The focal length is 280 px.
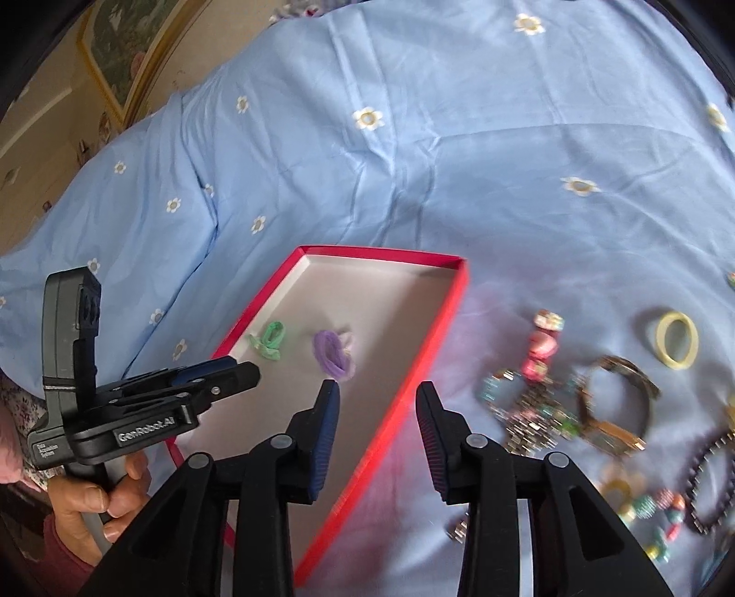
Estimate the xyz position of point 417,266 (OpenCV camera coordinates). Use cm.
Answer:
(4.0, -4.4, 25.5)

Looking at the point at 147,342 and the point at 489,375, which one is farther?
the point at 147,342

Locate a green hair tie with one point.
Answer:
(270, 339)

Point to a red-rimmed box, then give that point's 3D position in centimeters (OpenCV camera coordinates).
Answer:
(441, 322), at (4.8, 0.5, 19.4)

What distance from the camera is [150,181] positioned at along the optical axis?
0.578 metres

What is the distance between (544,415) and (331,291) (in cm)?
23.2

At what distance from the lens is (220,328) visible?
388 mm

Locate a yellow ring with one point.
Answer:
(676, 339)

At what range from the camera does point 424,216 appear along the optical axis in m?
0.316

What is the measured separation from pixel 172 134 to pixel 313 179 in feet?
2.007

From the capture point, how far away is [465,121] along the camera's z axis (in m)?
0.326

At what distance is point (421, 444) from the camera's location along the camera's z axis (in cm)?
16.7

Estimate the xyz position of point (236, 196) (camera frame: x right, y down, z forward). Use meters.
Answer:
(-0.346, -0.299, 0.612)

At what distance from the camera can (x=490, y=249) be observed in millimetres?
243

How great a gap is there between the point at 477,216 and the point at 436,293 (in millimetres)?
110

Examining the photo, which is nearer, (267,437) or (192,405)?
(192,405)

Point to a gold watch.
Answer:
(611,404)

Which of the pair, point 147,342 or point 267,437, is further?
point 147,342

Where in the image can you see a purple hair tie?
[332, 352]

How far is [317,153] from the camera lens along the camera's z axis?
445 millimetres

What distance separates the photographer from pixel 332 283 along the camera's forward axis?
30.5 cm

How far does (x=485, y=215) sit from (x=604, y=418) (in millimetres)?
225
